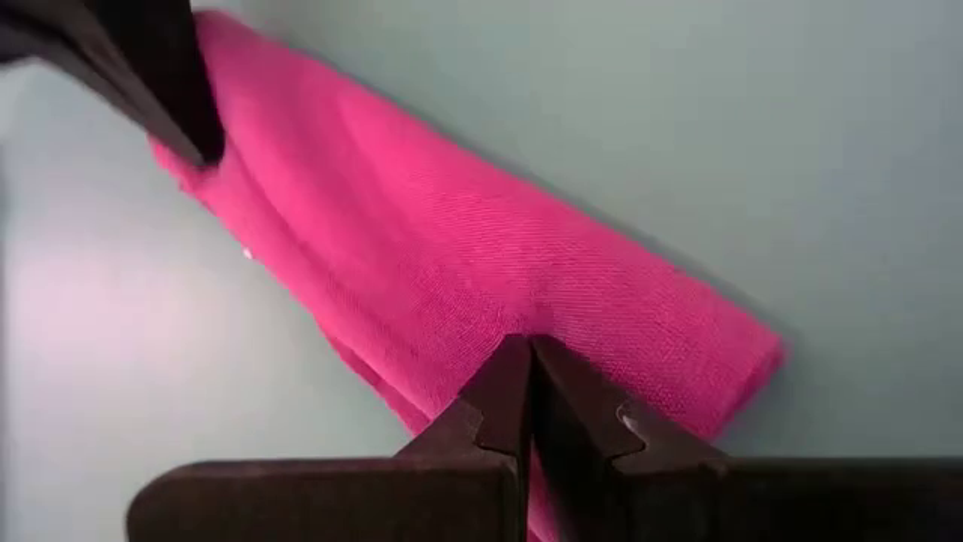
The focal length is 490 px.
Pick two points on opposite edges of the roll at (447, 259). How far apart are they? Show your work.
True size ≈ 6.5 cm
Edge pixels: (374, 388), (499, 170)
Size in the image = √((499 − 374)² + (388 − 170)²) = 251 px
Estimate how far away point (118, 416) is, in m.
0.238
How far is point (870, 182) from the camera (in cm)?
7.7
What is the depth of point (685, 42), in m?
0.093
